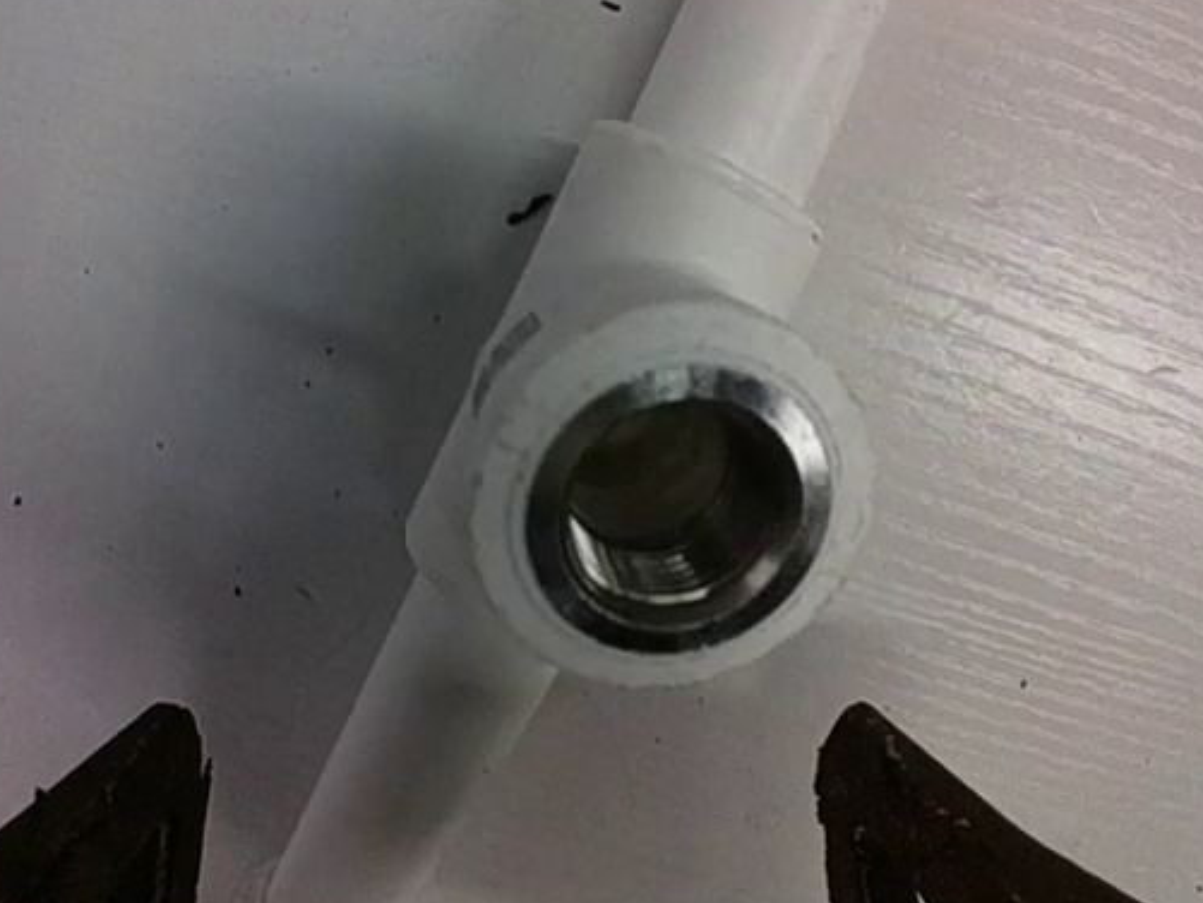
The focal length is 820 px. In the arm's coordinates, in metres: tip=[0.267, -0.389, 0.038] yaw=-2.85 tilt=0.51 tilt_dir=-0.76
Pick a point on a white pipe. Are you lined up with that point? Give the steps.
White pipe: pixel (750, 85)
Spot straight below the gripper: (583, 644)
Gap right in the image ≈ 0.028 m
Gap up in the image ≈ 0.085 m
Image right, in the arm's axes = (cos(yaw), sin(yaw)) = (cos(-2.85), sin(-2.85)) = (-0.958, -0.287)
Image up, in the arm's axes = (-sin(yaw), cos(yaw)) = (0.287, -0.958)
Move = gap right * image right + gap up * image up = 0.028 * (-0.958, -0.287) + 0.085 * (0.287, -0.958) = (-0.002, -0.089) m
Target = tip + move = (0.267, -0.389) + (-0.002, -0.089) = (0.265, -0.478) m
Length of the move = sqrt((-0.002)^2 + (-0.089)^2) = 0.089 m
Lined up (within 0.02 m)? 0.089 >= 0.02, so no
